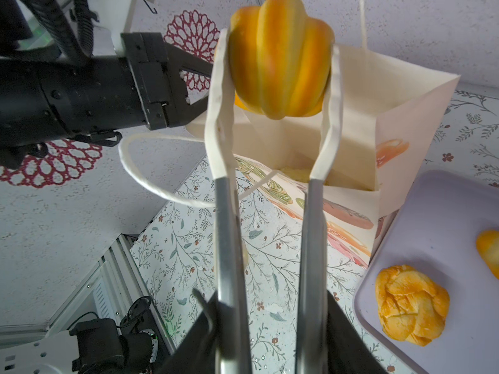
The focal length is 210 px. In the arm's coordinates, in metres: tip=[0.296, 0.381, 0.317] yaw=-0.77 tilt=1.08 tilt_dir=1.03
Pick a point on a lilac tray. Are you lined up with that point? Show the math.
Lilac tray: at (461, 210)
Spot straight below the gripper: (271, 301)
Gap right in the picture ~ 0.196 m
Gap up in the picture ~ 0.126 m
Picture right, in the arm's axes = (cos(yaw), sin(yaw)) = (cos(-0.77), sin(-0.77)) = (0.718, -0.696)
Picture up, in the arm's axes = (-sin(yaw), cos(yaw)) = (0.696, 0.718)
Move = gap right * picture right + gap up * picture up = 0.196 * (0.718, -0.696) + 0.126 * (0.696, 0.718) = (0.228, -0.046) m
Goal = tip + move = (0.296, 0.381) + (0.228, -0.046) = (0.524, 0.335) m
Length of the move = sqrt(0.228**2 + (-0.046)**2) = 0.233 m
Lined up (within 0.02 m)? 0.233 >= 0.02, so no
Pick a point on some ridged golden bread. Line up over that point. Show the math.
Ridged golden bread: at (278, 61)
Spot straight below the gripper: (271, 301)
Gap right in the picture ~ 0.024 m
Gap up in the picture ~ 0.093 m
Picture right, in the arm's axes = (cos(yaw), sin(yaw)) = (cos(-0.77), sin(-0.77)) = (0.718, -0.696)
Picture up, in the arm's axes = (-sin(yaw), cos(yaw)) = (0.696, 0.718)
Move = gap right * picture right + gap up * picture up = 0.024 * (0.718, -0.696) + 0.093 * (0.696, 0.718) = (0.082, 0.050) m
Goal = tip + move = (0.296, 0.381) + (0.082, 0.050) = (0.378, 0.431) m
Length of the move = sqrt(0.082**2 + 0.050**2) = 0.096 m
Lined up to begin with (within 0.02 m)? 0.096 >= 0.02, so no
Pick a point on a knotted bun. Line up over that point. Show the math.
Knotted bun: at (410, 304)
Spot straight below the gripper: (271, 301)
Gap right in the picture ~ 0.084 m
Gap up in the picture ~ 0.009 m
Picture right, in the arm's axes = (cos(yaw), sin(yaw)) = (cos(-0.77), sin(-0.77)) = (0.718, -0.696)
Picture up, in the arm's axes = (-sin(yaw), cos(yaw)) = (0.696, 0.718)
Move = gap right * picture right + gap up * picture up = 0.084 * (0.718, -0.696) + 0.009 * (0.696, 0.718) = (0.067, -0.052) m
Goal = tip + move = (0.296, 0.381) + (0.067, -0.052) = (0.363, 0.329) m
Length of the move = sqrt(0.067**2 + (-0.052)**2) = 0.085 m
Lined up to begin with (within 0.02 m)? 0.085 >= 0.02, so no
